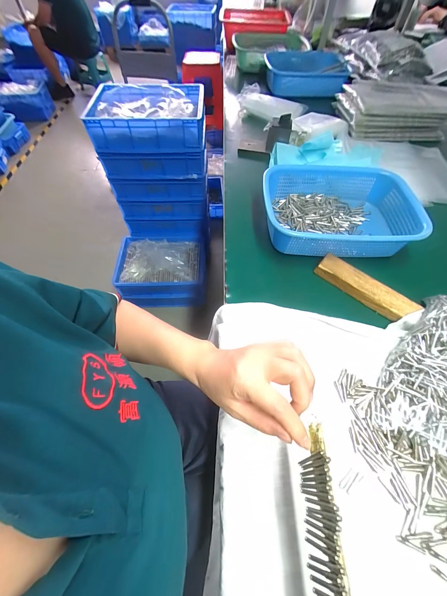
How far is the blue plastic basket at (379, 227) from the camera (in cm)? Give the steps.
Edge pixels: (265, 212), (427, 212)
Physical size ≈ 31.9 cm
Apparent size = 427 - 265 = 162 px
Focal length ≈ 250 px
Distance from the camera = focal length × physical size / apparent size = 250 × 31.9 / 162 = 49.2 cm
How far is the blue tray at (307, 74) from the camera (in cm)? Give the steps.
Edge pixels: (266, 75), (349, 73)
Physical size ≈ 28.8 cm
Apparent size = √((349 - 266)² + (75 - 73)²) = 83 px
Distance from the camera = focal length × physical size / apparent size = 250 × 28.8 / 83 = 86.7 cm
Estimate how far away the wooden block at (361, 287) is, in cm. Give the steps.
Edge pixels: (318, 263), (408, 314)
Physical size ≈ 17.6 cm
Apparent size = √((408 - 318)² + (314 - 263)²) = 103 px
Distance from the camera = focal length × physical size / apparent size = 250 × 17.6 / 103 = 42.7 cm
